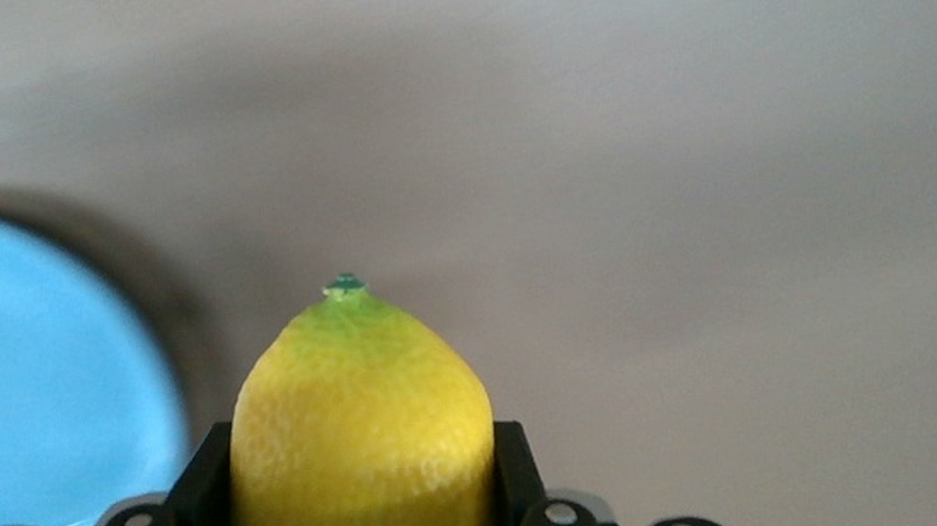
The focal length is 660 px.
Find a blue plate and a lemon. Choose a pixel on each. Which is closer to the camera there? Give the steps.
Blue plate: pixel (22, 400), depth ≈ 29.3 cm
Lemon: pixel (363, 451), depth ≈ 12.1 cm
Comparison: 12.1 < 29.3
Closer: lemon
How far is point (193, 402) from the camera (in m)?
0.301
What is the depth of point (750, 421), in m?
0.292
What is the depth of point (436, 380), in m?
0.135
